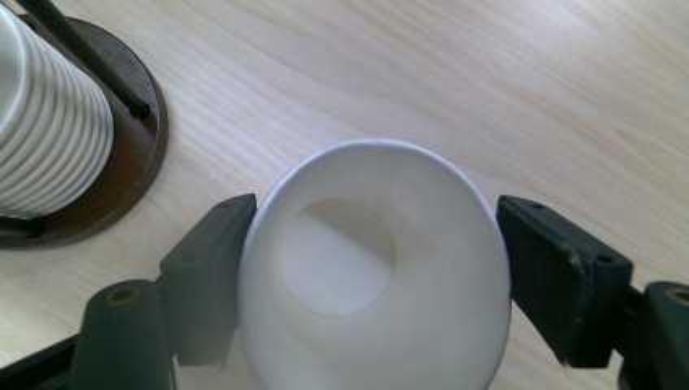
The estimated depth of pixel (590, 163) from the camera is 19.1 centimeters.
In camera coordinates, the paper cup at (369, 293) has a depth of 15.9 centimeters.
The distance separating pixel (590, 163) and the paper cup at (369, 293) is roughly 14.1 centimeters.
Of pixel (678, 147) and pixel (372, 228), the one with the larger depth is pixel (678, 147).
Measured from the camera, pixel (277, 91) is 17.7 centimeters away.
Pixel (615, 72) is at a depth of 20.3 centimeters.
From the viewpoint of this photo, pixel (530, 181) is 18.5 centimeters away.
